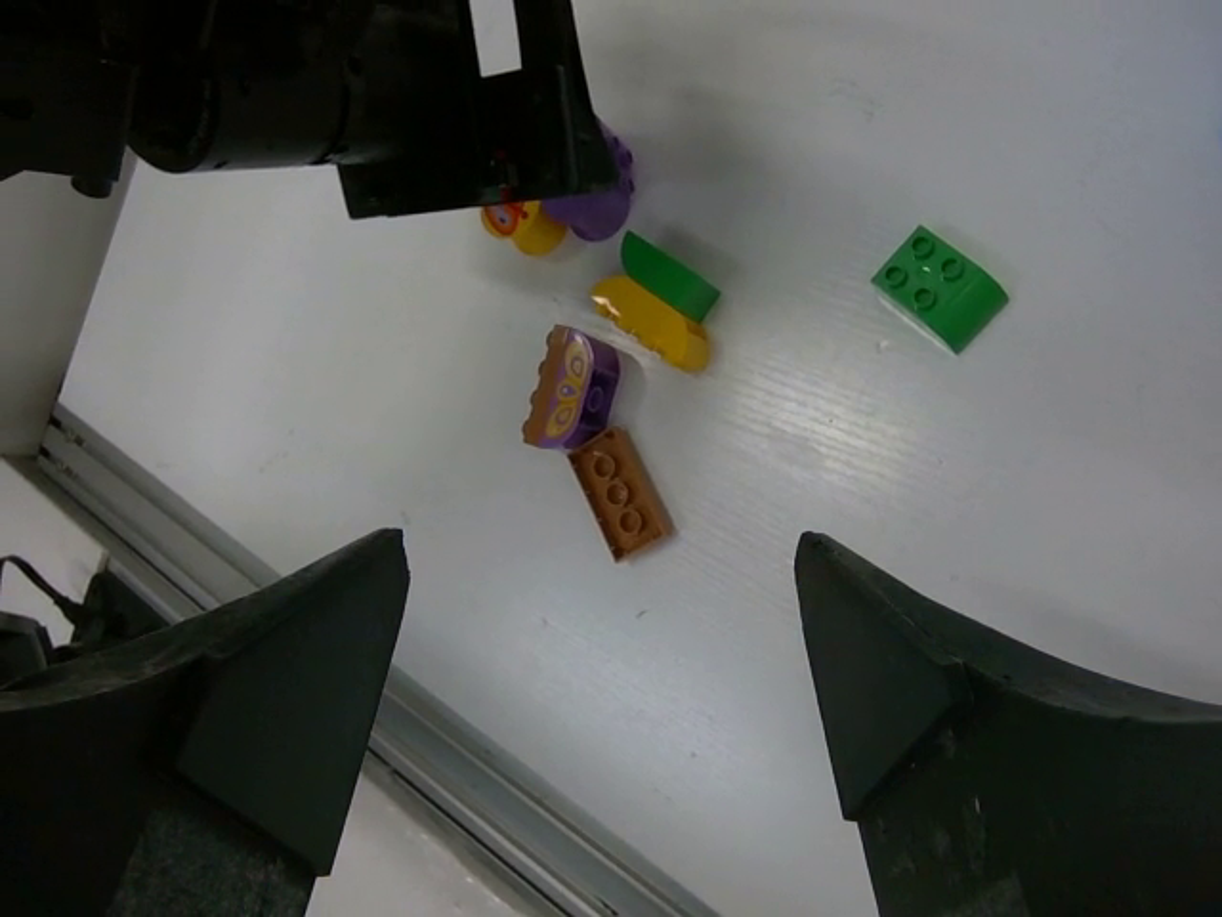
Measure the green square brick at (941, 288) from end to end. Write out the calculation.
True size ≈ 5.0 cm
Opposite edges: (896, 252), (987, 325)
Size in pixels = √((987 − 896)² + (325 − 252)²) = 117 px
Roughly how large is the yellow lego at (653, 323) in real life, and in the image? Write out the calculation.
True size ≈ 6.6 cm
Opposite edges: (596, 284), (707, 359)
Size in pixels = √((707 − 596)² + (359 − 284)²) = 134 px
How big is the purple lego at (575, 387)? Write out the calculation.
True size ≈ 5.7 cm
Opposite edges: (559, 447), (590, 336)
Size in pixels = √((590 − 559)² + (447 − 336)²) = 115 px
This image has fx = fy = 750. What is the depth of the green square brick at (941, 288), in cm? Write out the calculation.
Depth = focal length × true size / size in pixels = 750 × 5.0 / 117 = 32.1 cm
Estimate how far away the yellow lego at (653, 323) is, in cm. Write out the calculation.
Depth = focal length × true size / size in pixels = 750 × 6.6 / 134 = 36.9 cm
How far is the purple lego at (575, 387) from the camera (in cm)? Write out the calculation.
Depth = focal length × true size / size in pixels = 750 × 5.7 / 115 = 37.2 cm
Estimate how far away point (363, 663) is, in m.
0.127
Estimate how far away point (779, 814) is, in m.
0.349
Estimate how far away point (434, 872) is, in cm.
42.5
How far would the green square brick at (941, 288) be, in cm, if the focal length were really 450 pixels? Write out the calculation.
Depth = focal length × true size / size in pixels = 450 × 5.0 / 117 = 19.2 cm
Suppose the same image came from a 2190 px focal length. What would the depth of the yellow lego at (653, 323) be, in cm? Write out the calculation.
Depth = focal length × true size / size in pixels = 2190 × 6.6 / 134 = 107.9 cm
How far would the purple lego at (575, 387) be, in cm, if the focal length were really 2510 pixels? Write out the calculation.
Depth = focal length × true size / size in pixels = 2510 × 5.7 / 115 = 124.4 cm
